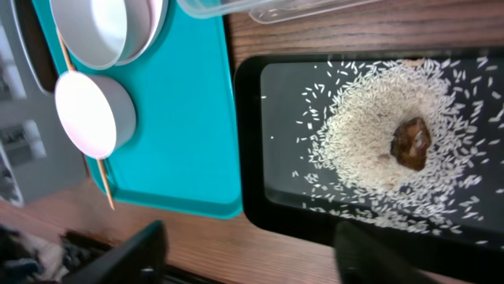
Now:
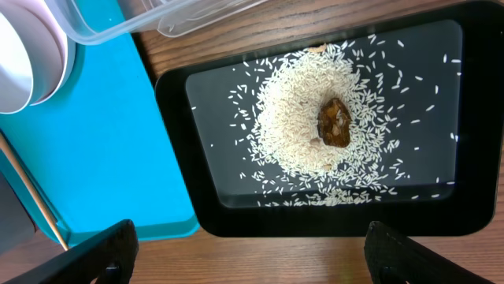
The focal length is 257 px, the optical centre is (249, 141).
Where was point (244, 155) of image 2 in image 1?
[302, 155]
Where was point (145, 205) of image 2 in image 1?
[191, 179]
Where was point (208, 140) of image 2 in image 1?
[269, 131]
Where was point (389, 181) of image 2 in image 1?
[455, 218]
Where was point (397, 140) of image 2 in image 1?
[478, 177]
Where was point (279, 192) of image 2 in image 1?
[329, 200]
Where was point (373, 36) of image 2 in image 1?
[484, 60]
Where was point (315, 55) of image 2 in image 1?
[408, 68]
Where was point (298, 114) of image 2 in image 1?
[372, 126]
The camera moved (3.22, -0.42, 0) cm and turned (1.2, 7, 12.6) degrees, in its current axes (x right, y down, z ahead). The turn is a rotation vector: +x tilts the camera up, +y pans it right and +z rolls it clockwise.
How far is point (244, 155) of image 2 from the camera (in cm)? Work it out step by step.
Match in image 1: (302, 155)
Lens distortion: small
Corrected for the turn = (302, 155) rotated by (-1.2, -7, -12.6) degrees = (273, 152)
Parallax in x = 273 − 244 = 29 px
Pixels from centre = 273 − 249 = 24 px
Depth = (focal length × move right − pixels from centre × move ahead) ÷ parallax = (257 × 3.22 − 24 × 0) ÷ 29 = (827.54 − 0) ÷ 29 = 827.54 ÷ 29 = 28.5 cm
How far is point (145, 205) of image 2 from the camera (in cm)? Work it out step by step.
Match in image 1: (191, 179)
Lens distortion: small
Corrected for the turn = (191, 179) rotated by (-1.2, -7, -12.6) degrees = (168, 202)
Parallax in x = 168 − 145 = 23 px
Pixels from centre = 168 − 249 = -81 px
Depth = (focal length × move right − pixels from centre × move ahead) ÷ parallax = (257 × 3.22 − (-81) × 0) ÷ 23 = (827.54 − 0) ÷ 23 = 827.54 ÷ 23 = 36.0 cm
